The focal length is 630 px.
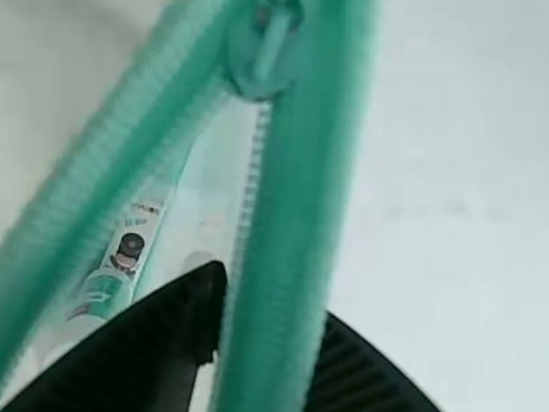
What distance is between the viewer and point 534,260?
39.2cm

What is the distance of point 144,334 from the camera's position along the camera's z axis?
0.111 metres

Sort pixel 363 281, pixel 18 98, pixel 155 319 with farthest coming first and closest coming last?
pixel 363 281 > pixel 18 98 > pixel 155 319

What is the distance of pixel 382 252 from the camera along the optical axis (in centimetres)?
33.8

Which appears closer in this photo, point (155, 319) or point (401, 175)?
point (155, 319)

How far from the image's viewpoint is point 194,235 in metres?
0.269

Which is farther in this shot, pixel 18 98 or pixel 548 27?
pixel 548 27

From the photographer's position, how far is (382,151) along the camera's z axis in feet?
1.078

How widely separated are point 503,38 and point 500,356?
18.9 cm

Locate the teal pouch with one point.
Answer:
[220, 141]

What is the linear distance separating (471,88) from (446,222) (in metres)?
0.076

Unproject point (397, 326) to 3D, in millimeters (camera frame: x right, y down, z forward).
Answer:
(67, 66, 349)

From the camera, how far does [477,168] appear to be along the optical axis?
36.1cm

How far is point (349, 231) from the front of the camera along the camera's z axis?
1.071ft

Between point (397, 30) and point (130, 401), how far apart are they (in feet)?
0.889

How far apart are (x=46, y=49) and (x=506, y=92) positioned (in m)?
0.252

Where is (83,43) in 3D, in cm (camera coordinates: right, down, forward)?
(-7.8, -6.6, 25.3)

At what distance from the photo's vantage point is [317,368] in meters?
0.103
